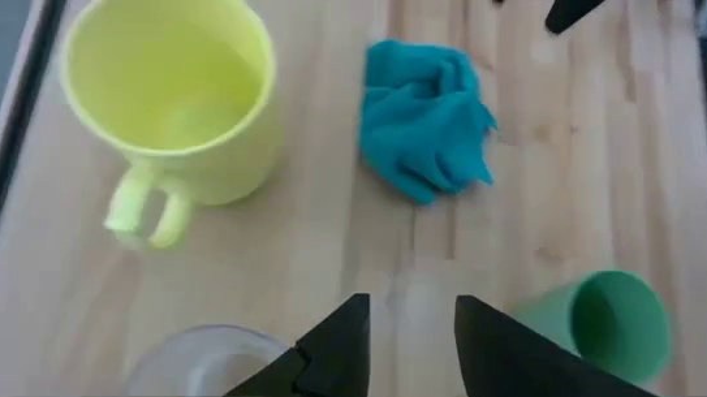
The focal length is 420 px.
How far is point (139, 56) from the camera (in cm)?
20.1
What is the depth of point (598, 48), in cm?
51.3
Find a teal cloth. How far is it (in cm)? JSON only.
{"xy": [429, 123], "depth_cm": 38.9}
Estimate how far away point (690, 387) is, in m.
0.434
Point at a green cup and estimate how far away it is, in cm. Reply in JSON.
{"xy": [602, 316], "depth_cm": 37.2}
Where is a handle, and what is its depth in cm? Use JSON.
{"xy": [136, 184], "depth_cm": 17.6}
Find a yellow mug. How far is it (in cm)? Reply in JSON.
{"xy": [168, 64], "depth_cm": 21.3}
